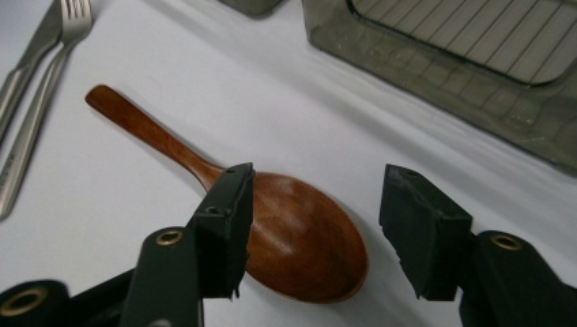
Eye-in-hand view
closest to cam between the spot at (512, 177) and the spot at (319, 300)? The spot at (319, 300)
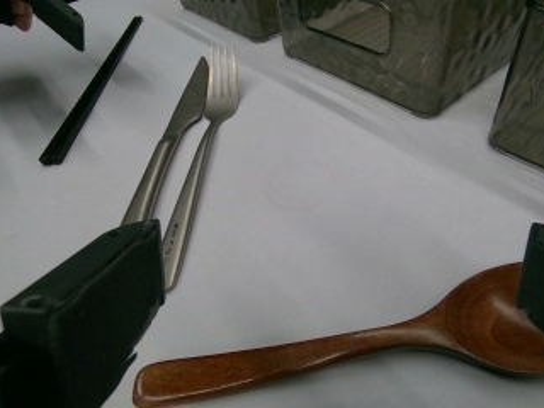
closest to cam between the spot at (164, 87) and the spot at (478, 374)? The spot at (478, 374)
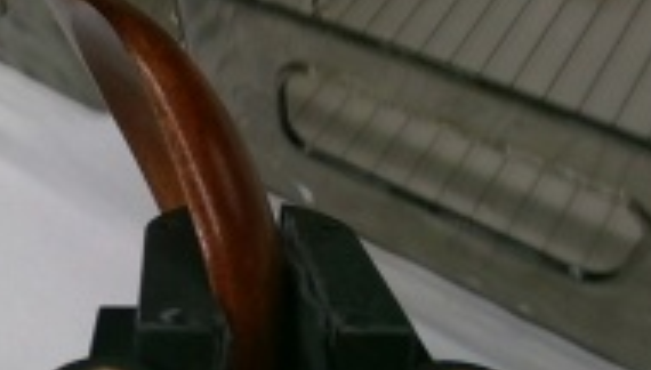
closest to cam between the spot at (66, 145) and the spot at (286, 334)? The spot at (286, 334)
